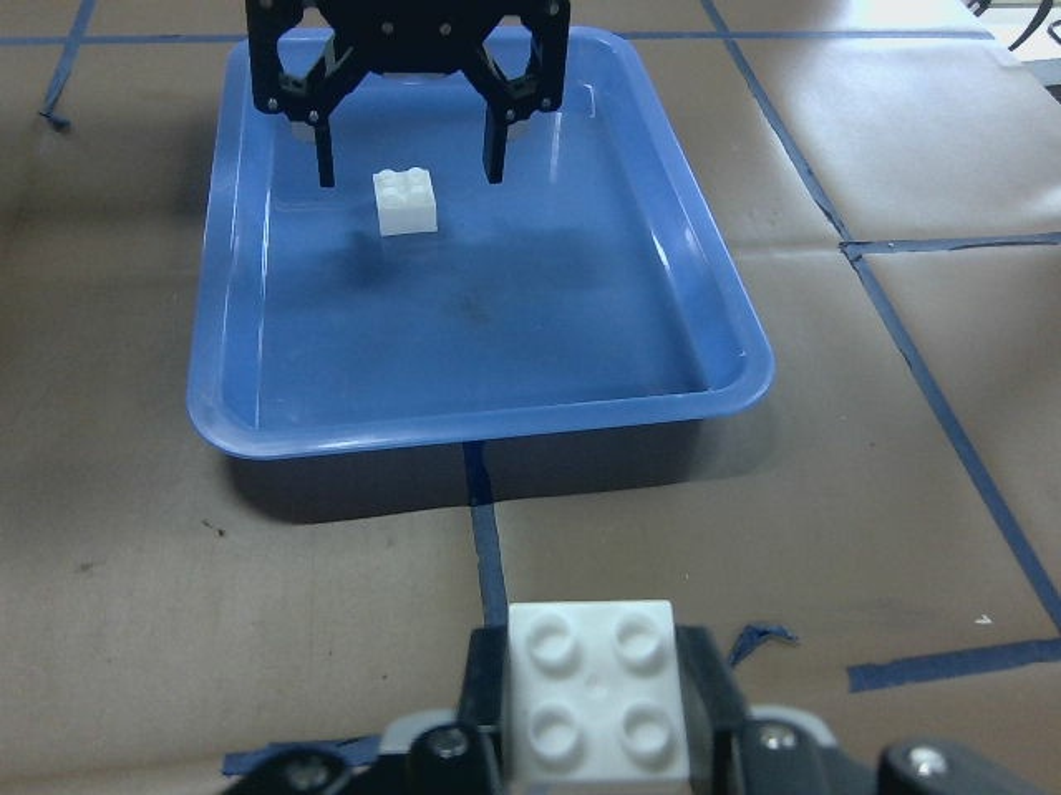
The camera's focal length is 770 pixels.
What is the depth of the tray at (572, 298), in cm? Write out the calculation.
Real size ≈ 26.3 cm
Edges: (204, 253), (717, 230)
Size in the image = √((717 - 204)² + (253 - 230)²) = 514 px
Distance = focal length × real size / size in the image = 770 × 26.3 / 514 = 39.4 cm
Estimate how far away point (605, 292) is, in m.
0.424
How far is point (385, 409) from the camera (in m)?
0.365
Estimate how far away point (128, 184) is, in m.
0.453
